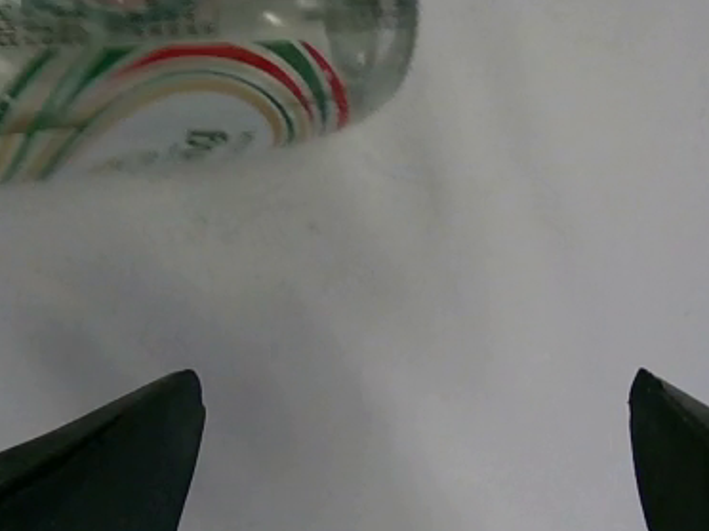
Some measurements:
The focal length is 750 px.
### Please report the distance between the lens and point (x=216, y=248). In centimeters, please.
23

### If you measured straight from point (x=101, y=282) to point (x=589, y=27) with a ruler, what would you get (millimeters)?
194

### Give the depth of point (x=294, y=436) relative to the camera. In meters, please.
0.28

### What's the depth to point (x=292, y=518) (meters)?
0.30

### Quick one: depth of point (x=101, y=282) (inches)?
9

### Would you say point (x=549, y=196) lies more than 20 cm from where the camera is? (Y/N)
Y.

